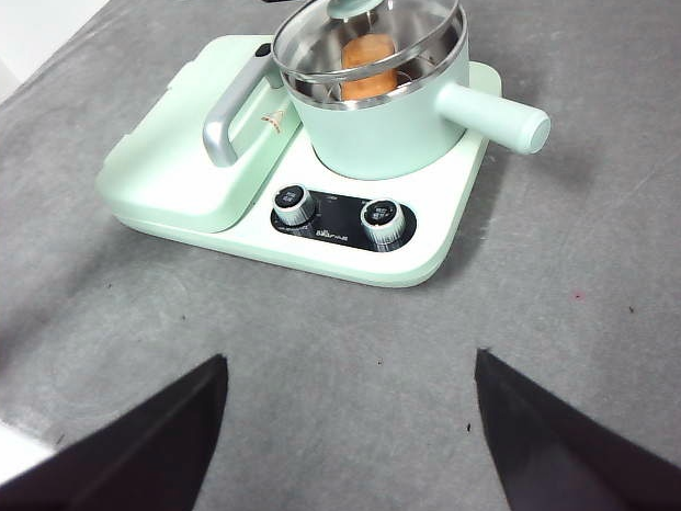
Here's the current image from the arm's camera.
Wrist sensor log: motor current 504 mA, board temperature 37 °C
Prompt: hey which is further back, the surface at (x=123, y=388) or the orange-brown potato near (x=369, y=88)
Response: surface at (x=123, y=388)

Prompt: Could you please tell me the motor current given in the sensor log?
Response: 504 mA

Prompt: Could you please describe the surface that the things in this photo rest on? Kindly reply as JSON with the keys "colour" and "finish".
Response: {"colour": "grey", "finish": "mostly plain, with a few small specks"}

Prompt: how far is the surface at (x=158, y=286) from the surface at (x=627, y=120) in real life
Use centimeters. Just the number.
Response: 48.6

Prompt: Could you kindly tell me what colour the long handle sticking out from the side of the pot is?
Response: The pot's side handle is pale mint green.

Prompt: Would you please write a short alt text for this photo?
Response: A small two-part kitchen appliance with a lidded pot sits in front of a robot gripper.

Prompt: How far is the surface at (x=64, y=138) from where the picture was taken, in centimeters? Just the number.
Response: 72.8

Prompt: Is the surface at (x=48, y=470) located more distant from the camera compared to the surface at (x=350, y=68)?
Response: No.

